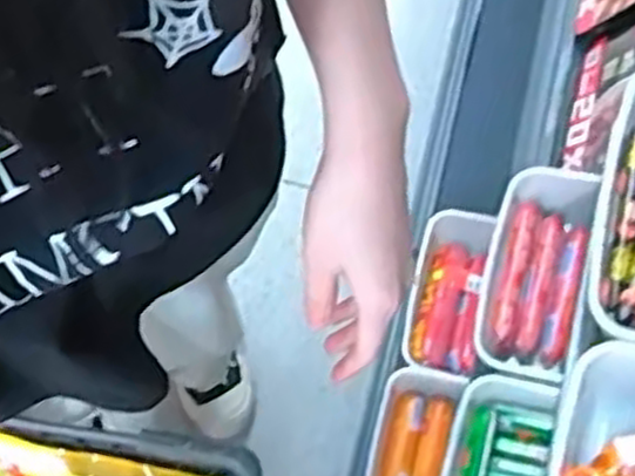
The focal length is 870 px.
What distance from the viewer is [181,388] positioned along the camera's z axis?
3.867ft

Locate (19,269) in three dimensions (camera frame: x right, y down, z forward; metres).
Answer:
(-0.114, 0.012, 0.323)

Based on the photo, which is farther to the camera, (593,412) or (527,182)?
(527,182)

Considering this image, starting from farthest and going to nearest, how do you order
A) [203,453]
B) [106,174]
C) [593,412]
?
1. [593,412]
2. [203,453]
3. [106,174]

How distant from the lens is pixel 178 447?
55.1 centimetres

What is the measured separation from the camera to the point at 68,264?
32.8cm

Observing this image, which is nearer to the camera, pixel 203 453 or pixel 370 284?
pixel 370 284

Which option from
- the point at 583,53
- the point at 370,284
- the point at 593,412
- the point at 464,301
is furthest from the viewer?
the point at 464,301

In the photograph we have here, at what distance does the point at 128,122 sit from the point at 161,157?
0.021 metres

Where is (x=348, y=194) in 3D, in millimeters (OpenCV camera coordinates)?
(14, -21, 429)

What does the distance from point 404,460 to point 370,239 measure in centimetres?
71.8

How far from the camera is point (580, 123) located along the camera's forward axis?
94.9cm

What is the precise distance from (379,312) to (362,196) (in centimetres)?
6.6

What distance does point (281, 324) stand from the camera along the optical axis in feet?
4.276

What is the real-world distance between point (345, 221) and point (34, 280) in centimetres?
16.4

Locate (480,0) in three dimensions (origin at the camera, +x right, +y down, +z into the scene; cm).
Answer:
(23.7, -34.9, 134.7)

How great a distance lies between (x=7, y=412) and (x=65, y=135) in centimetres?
22.6

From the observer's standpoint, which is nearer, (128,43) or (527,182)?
(128,43)

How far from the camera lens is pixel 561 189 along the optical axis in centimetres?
94.8

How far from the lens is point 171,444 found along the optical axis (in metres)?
0.551

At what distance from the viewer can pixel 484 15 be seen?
1329 millimetres

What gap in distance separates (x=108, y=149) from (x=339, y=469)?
0.982m

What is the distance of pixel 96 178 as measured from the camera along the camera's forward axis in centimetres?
30.0
